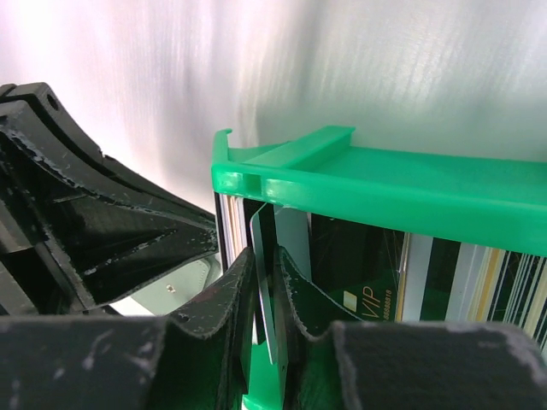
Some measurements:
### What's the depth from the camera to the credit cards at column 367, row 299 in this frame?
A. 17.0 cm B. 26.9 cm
A.

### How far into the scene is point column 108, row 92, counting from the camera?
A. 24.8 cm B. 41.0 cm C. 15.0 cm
A.

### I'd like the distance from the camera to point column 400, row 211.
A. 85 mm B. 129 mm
A.

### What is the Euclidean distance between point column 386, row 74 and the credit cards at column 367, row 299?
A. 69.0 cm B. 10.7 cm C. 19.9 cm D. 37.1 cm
B.

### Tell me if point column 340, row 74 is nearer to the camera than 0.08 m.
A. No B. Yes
A.

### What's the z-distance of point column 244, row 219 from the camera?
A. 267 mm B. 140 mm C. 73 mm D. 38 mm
B.

